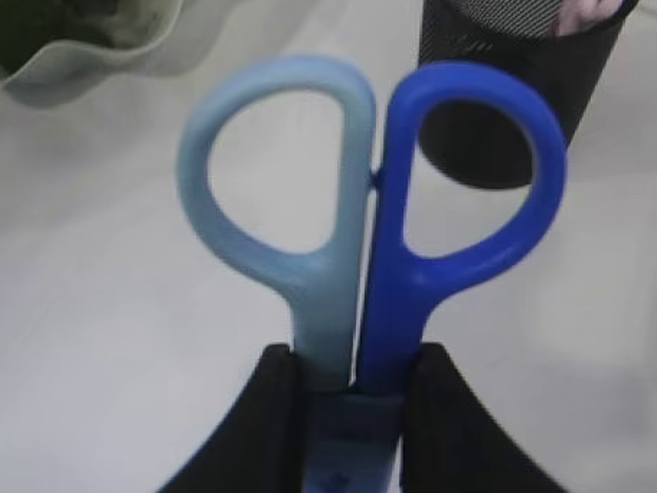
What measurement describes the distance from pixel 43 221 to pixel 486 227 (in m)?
0.209

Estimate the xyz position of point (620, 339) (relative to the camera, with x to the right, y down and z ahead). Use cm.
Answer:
(12.4, 3.9, 29.9)

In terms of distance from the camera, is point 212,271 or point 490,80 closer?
point 490,80

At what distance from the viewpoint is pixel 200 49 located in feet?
1.250

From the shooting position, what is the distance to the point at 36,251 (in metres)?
0.337

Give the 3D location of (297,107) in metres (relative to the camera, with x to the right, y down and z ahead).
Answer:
(-0.016, -0.072, 0.362)

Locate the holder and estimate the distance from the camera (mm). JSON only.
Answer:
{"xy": [526, 18], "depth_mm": 331}

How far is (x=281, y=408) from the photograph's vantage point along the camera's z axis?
0.095m

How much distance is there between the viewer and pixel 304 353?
0.372 ft

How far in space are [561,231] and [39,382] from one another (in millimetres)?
239

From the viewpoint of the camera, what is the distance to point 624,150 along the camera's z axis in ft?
1.107

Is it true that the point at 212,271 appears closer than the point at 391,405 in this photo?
No

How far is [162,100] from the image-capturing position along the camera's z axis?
1.211ft

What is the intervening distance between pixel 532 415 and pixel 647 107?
0.552 ft

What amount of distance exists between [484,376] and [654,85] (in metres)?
0.178

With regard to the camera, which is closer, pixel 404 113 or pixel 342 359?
pixel 404 113

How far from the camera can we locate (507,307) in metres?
0.308

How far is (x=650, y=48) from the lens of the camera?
0.363 metres
